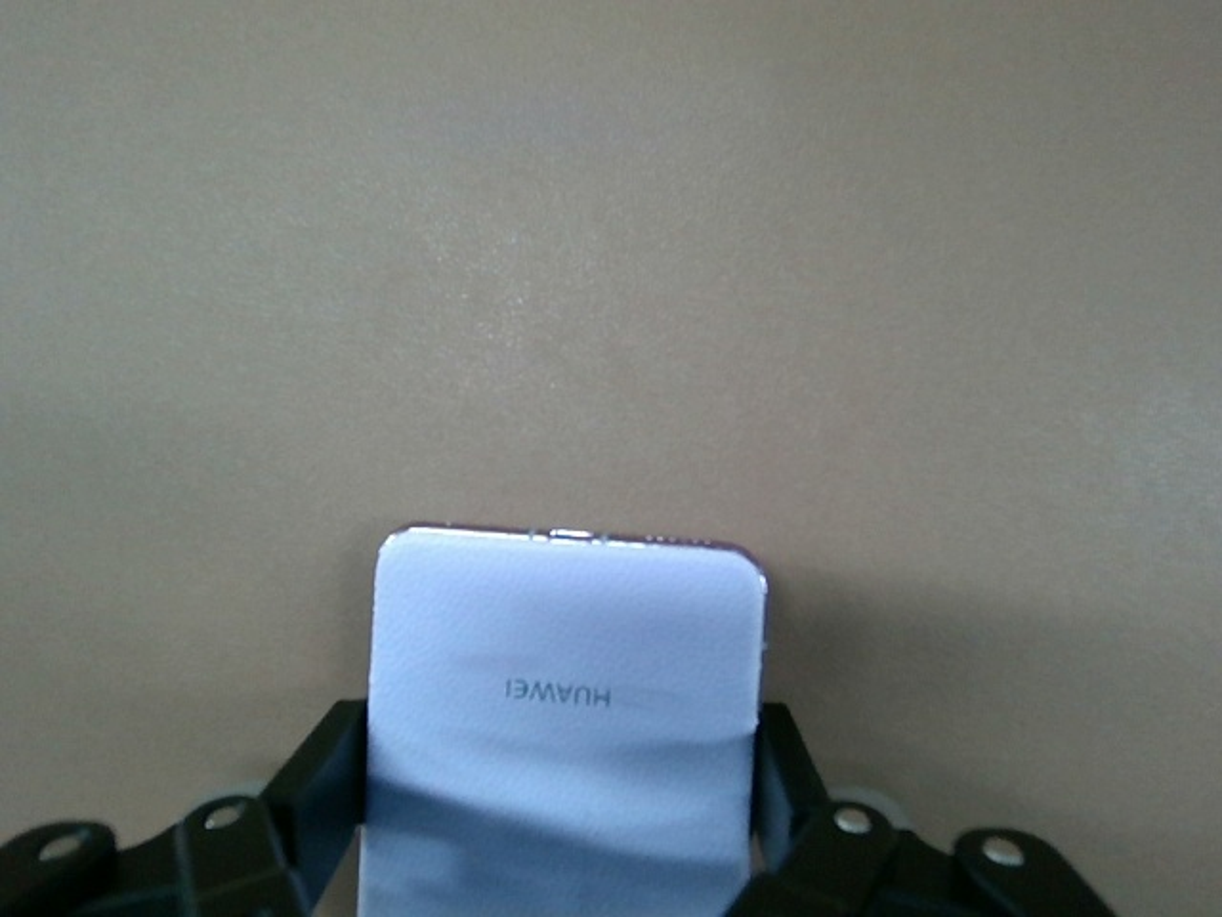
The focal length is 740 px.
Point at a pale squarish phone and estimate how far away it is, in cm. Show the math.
Pixel: (566, 677)
Endpoints: (369, 718), (753, 737)
Apparent span = √((753 − 369)² + (737 − 718)²) = 384 px
True span ≈ 7.1 cm
Distance = focal length × true span ÷ apparent span = 740 × 7.1 ÷ 384 = 13.7 cm
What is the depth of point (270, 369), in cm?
15.6
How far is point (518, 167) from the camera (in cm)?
15.6
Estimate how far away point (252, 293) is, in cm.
15.6
